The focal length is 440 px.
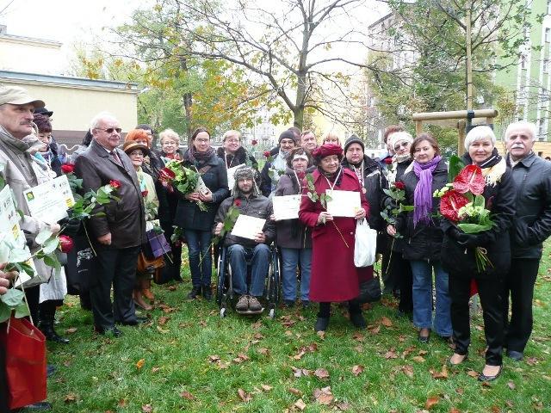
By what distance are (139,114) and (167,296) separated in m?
26.9

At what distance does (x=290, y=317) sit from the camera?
530 cm

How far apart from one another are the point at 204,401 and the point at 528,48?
890 cm

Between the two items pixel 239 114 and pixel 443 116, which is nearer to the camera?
pixel 443 116

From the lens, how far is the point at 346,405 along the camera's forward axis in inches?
138

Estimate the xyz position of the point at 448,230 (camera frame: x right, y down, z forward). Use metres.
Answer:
(1.53, 0.21, 3.84)

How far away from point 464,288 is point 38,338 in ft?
11.3

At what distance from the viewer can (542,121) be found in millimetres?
30531

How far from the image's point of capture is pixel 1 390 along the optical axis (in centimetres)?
265

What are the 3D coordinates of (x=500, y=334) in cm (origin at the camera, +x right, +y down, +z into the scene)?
(200, 114, 387)

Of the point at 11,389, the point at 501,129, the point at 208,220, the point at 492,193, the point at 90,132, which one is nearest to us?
the point at 11,389

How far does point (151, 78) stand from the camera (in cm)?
1061

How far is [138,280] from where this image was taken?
5.68m

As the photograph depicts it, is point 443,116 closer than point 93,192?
No

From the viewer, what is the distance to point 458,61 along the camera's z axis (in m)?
8.41

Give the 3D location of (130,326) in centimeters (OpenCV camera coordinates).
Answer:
(-164, 136, 493)

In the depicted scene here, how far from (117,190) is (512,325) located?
4.15 metres

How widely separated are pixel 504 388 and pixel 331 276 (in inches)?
73.0

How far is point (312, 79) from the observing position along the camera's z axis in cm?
1083

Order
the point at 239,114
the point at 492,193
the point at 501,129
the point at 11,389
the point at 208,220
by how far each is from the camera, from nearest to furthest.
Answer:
the point at 11,389 → the point at 492,193 → the point at 208,220 → the point at 239,114 → the point at 501,129

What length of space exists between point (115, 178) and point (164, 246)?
4.43 ft

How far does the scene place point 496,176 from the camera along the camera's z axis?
362cm

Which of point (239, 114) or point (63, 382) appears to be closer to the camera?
point (63, 382)
